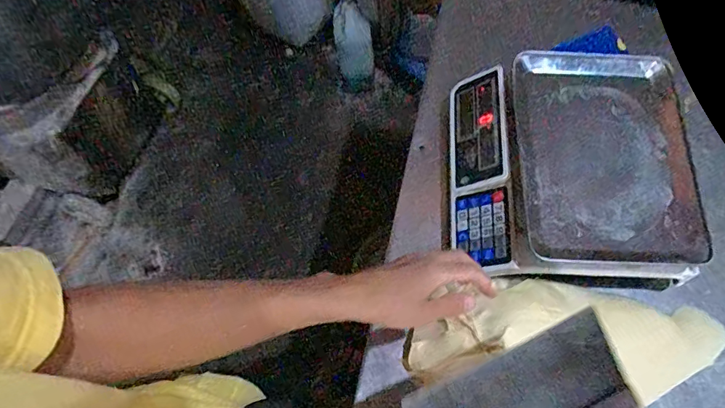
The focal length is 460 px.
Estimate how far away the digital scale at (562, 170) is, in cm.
63.3
